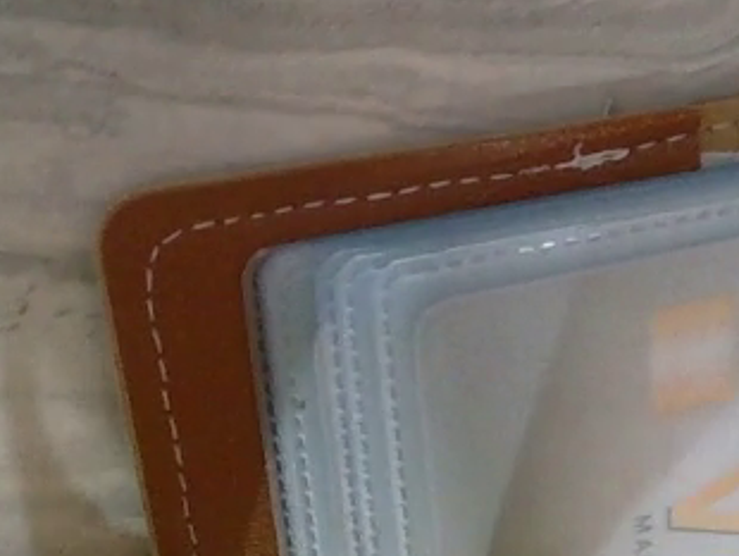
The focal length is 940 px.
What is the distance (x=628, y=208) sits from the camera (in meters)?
0.086

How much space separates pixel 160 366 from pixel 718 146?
0.057m

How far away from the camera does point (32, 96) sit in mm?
76

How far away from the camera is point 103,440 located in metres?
0.088

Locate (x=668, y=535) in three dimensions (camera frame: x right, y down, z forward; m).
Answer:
(0.030, 0.026, 0.096)

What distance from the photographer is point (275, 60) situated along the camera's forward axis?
3.20 inches

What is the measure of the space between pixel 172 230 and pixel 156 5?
0.019 m

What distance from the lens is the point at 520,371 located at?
0.086 metres

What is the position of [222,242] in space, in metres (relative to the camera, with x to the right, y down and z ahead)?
(-0.013, -0.003, 0.081)

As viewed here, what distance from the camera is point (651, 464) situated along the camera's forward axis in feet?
0.304

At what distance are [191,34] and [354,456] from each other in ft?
0.132

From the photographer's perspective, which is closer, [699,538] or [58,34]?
[58,34]

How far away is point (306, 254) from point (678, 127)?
38 mm

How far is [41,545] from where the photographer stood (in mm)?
90

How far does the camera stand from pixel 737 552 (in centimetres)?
9.9

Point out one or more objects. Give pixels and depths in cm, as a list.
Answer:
- pale credit card [697,454]: 9.4 cm
